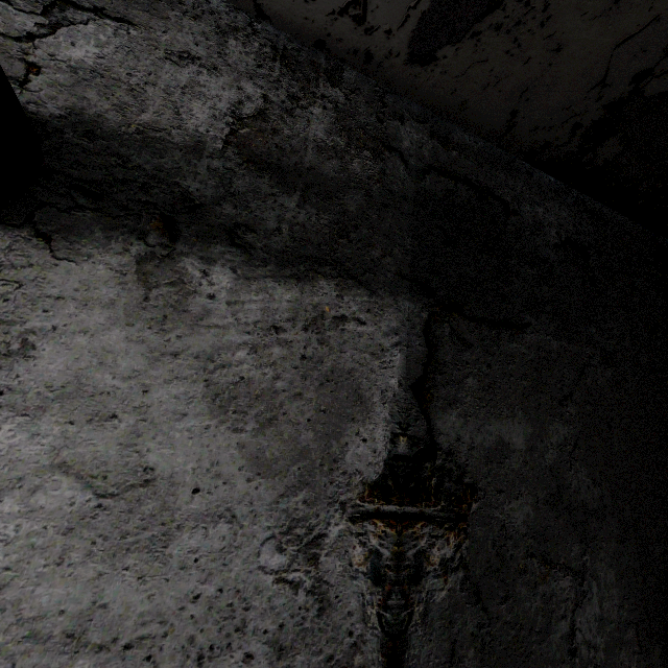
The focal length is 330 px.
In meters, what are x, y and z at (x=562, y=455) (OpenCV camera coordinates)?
(1.61, 0.86, 2.36)

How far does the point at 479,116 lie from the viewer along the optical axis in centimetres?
282

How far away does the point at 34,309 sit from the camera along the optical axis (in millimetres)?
1404

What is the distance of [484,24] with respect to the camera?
7.32 ft

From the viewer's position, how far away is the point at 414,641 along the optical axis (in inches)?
64.7

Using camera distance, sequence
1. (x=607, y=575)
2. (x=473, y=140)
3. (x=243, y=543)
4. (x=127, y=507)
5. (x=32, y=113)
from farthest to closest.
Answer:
1. (x=473, y=140)
2. (x=607, y=575)
3. (x=32, y=113)
4. (x=243, y=543)
5. (x=127, y=507)

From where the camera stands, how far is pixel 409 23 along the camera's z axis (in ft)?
7.45

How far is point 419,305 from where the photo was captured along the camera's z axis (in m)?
2.22

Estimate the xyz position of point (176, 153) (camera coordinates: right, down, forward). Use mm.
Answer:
(-863, -990, 1836)

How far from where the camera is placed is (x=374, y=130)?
8.18 feet

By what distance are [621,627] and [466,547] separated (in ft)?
4.41

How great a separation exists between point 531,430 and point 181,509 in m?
2.21

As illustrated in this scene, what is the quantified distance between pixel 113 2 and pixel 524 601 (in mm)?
4206

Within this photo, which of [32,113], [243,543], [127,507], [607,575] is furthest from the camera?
[607,575]

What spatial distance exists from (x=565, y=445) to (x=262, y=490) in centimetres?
216

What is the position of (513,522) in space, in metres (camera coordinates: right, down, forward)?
(1.10, 1.16, 2.05)

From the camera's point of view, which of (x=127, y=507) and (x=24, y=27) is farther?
(x=24, y=27)

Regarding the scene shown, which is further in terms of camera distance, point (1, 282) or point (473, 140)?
point (473, 140)

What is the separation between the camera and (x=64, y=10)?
1802 mm

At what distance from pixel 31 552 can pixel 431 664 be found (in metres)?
1.84

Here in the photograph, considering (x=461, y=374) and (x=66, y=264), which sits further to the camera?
(x=461, y=374)

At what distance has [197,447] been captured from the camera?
150 centimetres

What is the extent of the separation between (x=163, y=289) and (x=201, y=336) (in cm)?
29
